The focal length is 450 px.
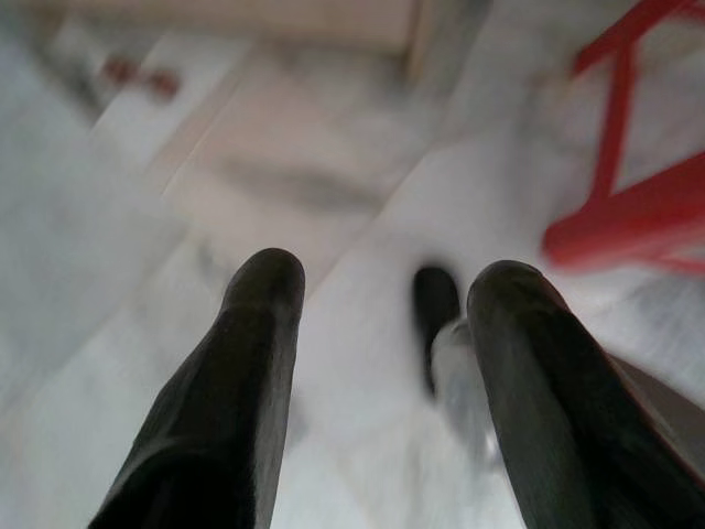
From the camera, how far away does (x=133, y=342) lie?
661mm

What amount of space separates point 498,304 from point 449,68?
0.672 meters

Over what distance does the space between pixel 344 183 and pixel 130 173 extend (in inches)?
13.06

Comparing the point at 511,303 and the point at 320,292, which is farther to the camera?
the point at 320,292

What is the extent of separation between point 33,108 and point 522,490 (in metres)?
0.931

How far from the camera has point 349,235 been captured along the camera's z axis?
25.79 inches

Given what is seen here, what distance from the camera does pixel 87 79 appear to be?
2.380 feet

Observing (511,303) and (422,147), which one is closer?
(511,303)

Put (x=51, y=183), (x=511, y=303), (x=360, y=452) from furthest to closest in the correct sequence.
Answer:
1. (x=51, y=183)
2. (x=360, y=452)
3. (x=511, y=303)

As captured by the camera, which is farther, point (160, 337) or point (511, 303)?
point (160, 337)

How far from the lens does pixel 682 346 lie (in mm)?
626

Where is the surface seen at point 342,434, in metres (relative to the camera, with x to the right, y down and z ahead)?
(-0.019, 0.241, 0.629)

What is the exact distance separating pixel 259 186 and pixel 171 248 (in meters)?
0.161

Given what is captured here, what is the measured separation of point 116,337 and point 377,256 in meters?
0.406

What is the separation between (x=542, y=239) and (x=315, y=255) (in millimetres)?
329

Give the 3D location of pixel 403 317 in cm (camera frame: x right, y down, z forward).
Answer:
(6.9, 7.8, 64.0)

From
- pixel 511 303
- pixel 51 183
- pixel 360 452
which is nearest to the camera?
pixel 511 303

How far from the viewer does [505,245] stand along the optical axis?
0.646 meters

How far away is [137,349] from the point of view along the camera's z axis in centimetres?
65.9

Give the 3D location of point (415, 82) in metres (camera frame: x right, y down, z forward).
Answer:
(0.091, -0.272, 0.670)

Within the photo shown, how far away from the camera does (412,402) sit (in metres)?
0.629

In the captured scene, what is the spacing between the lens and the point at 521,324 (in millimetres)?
78

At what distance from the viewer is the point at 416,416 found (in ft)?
2.057
